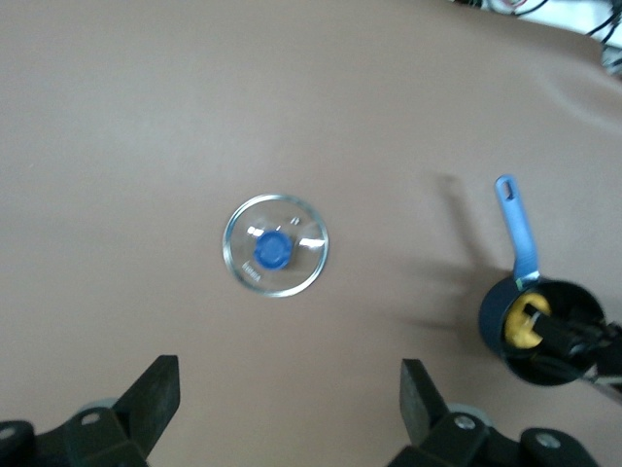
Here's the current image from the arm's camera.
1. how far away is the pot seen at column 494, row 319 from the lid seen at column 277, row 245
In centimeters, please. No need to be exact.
They're about 36 cm apart.
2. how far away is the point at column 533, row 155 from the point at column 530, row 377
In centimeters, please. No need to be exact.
They're about 36 cm apart.
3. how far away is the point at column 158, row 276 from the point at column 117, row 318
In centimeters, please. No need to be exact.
They're about 11 cm apart.
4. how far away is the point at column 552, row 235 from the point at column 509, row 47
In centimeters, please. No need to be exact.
They're about 32 cm apart.
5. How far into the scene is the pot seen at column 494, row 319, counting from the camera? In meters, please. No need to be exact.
Roughly 0.59 m.
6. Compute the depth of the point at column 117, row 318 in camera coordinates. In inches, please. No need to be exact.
Depth: 25 in.
